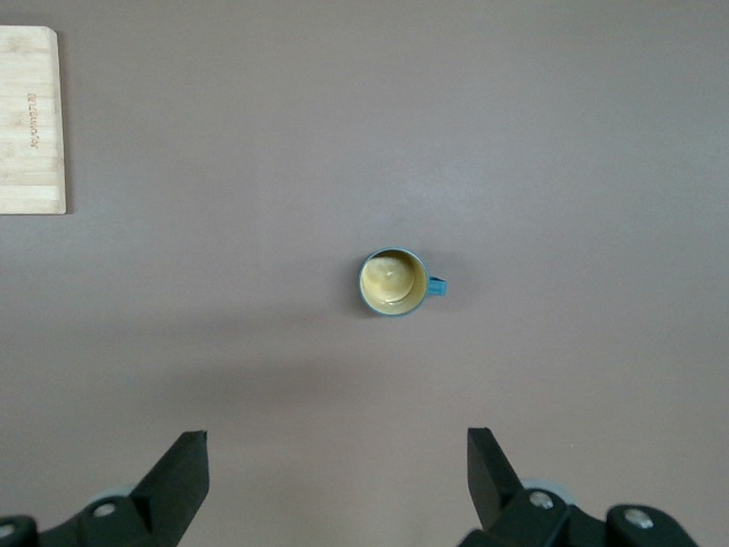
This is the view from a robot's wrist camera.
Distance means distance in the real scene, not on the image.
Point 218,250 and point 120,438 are 30.4cm apart.
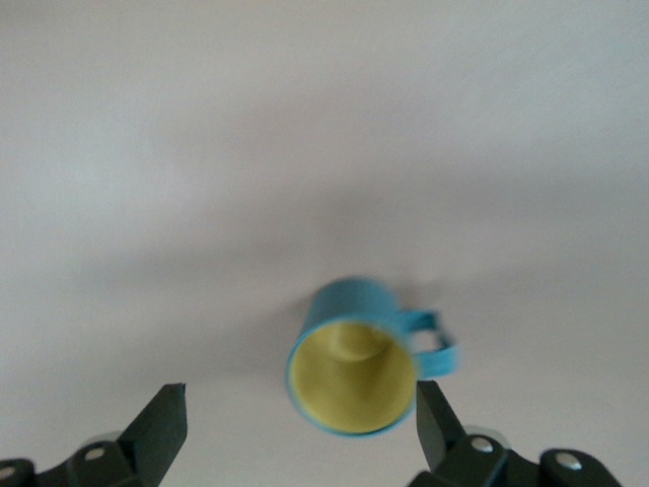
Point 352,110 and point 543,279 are 20.5cm apart.
